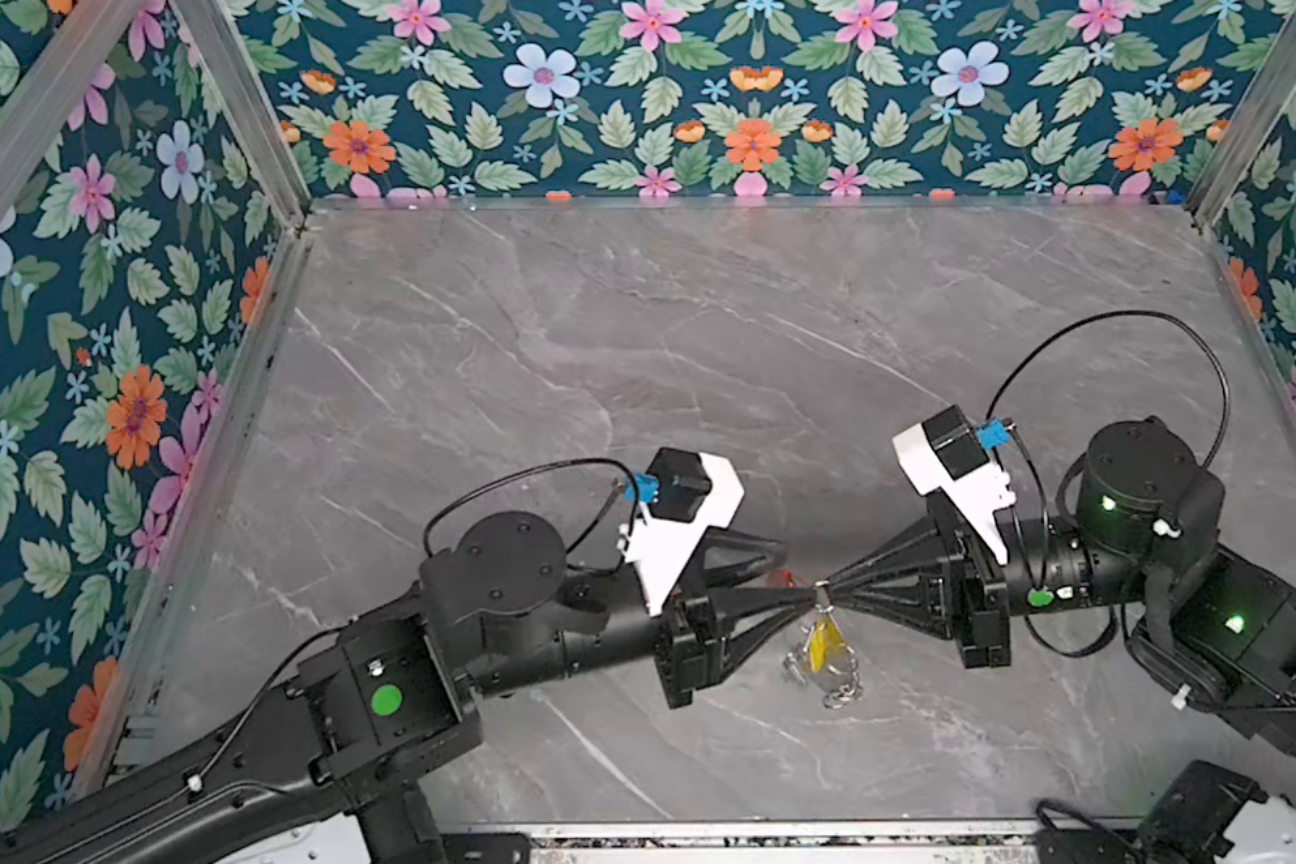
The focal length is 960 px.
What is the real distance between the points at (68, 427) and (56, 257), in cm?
15.2
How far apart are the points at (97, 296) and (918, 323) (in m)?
0.851
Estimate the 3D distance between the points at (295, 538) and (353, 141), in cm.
49.7
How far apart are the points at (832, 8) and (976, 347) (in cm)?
41.2
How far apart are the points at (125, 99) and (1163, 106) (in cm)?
114.4
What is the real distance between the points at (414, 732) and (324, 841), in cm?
21.0
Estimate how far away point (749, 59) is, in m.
1.111
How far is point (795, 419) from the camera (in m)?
1.035
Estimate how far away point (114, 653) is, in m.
0.911
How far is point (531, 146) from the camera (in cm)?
120.5
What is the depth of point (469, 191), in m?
1.256
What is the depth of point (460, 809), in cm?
79.9
